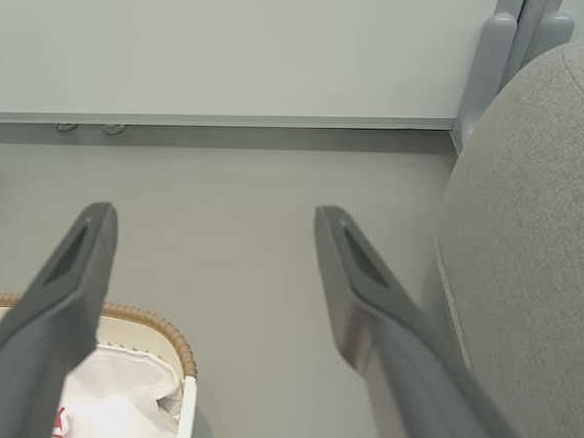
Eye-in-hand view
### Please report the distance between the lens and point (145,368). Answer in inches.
17.8 in

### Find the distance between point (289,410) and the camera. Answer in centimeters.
53.1 cm

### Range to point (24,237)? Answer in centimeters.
66.6 cm

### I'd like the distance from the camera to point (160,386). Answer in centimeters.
44.3 cm

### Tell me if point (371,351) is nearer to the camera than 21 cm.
yes

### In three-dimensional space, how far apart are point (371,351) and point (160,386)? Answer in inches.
15.8 in

